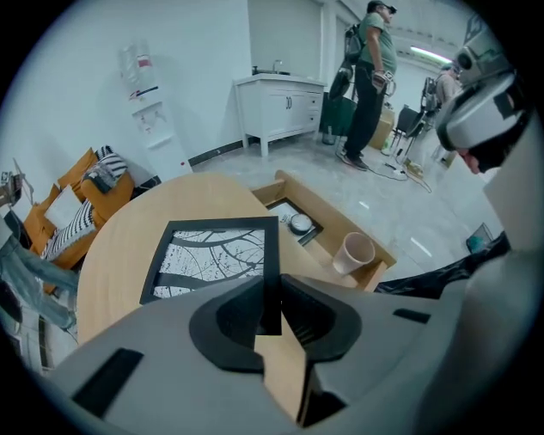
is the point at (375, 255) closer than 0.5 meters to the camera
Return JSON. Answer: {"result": true}
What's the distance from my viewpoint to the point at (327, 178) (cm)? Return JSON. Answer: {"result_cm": 103.4}
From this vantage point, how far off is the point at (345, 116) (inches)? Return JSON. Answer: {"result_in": 59.3}
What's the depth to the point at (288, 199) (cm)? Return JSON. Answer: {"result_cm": 39.8}
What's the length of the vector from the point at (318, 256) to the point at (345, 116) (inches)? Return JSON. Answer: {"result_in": 89.4}
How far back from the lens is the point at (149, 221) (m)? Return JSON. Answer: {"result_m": 0.209}
